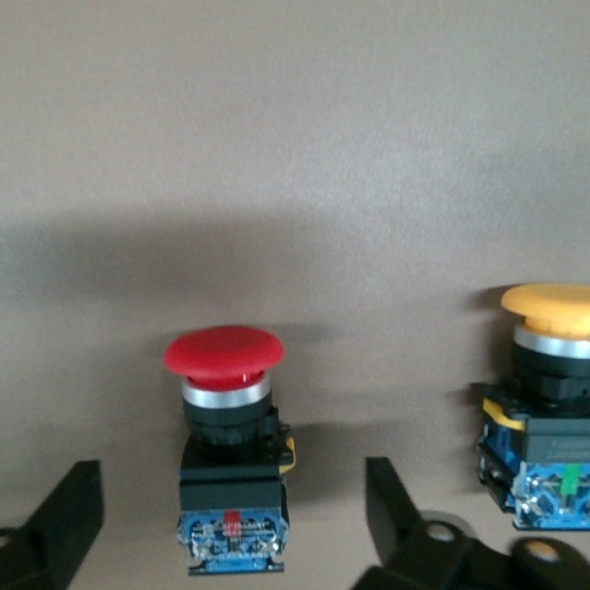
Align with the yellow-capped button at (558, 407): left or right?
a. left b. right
b. right

